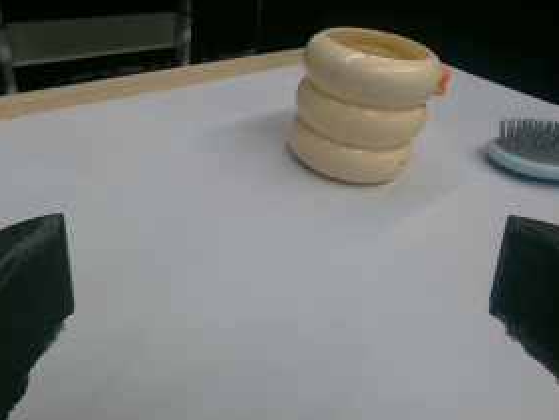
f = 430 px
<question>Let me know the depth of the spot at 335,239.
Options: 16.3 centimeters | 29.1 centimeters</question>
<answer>29.1 centimeters</answer>
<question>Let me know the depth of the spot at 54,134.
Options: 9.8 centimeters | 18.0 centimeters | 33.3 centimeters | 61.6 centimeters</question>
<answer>33.3 centimeters</answer>
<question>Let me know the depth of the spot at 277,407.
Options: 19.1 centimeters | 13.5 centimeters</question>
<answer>19.1 centimeters</answer>
